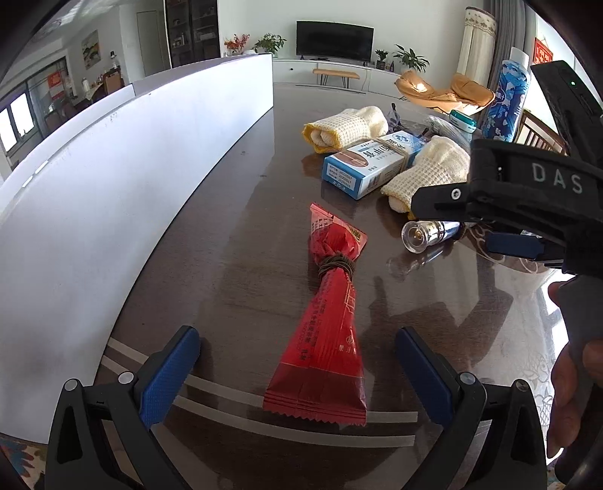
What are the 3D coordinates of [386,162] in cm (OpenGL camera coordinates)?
(7.8, 8.6, -17.7)

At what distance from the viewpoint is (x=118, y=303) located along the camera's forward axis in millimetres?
115

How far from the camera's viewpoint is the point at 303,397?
7.8 cm

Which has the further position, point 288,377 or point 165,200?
point 165,200

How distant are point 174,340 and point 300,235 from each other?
0.339ft

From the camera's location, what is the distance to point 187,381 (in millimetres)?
99

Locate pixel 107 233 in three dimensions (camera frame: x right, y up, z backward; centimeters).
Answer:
(-10.6, 1.6, -9.9)

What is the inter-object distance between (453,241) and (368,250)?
0.268ft

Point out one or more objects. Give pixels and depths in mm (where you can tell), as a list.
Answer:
- white container (132, 181): 109 mm
- blue patterned canister (507, 102)
- red snack packet (332, 320): 90 mm

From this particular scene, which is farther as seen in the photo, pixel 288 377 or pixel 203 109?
pixel 203 109

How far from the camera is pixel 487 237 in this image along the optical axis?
162 mm

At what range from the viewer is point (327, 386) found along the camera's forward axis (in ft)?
0.262

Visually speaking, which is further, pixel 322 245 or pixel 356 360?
pixel 322 245

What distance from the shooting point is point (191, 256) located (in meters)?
0.146

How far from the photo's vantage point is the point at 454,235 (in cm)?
15.3

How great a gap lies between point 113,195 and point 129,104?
0.172 feet

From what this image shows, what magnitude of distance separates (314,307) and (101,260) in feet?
0.393

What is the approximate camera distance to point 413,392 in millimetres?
96
